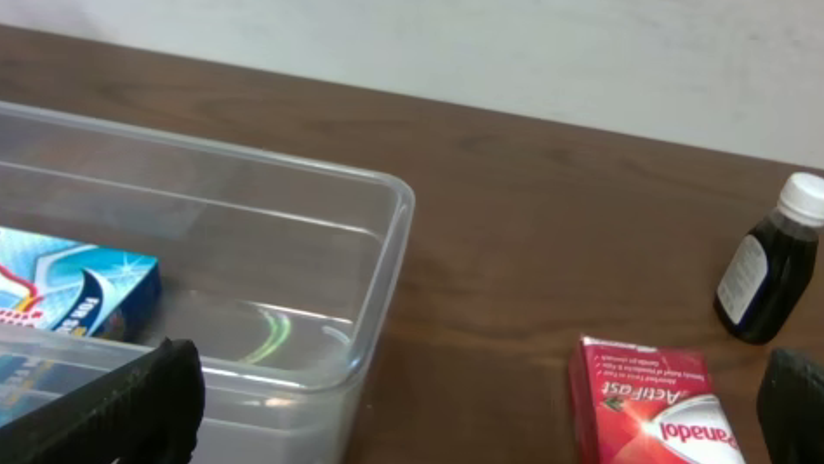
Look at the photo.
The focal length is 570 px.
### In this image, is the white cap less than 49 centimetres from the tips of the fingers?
yes

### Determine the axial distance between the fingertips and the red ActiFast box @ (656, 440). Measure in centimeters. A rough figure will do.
11

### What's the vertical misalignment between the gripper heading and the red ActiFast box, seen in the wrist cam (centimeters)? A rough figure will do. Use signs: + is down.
+13

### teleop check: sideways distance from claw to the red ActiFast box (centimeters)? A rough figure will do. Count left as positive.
-8

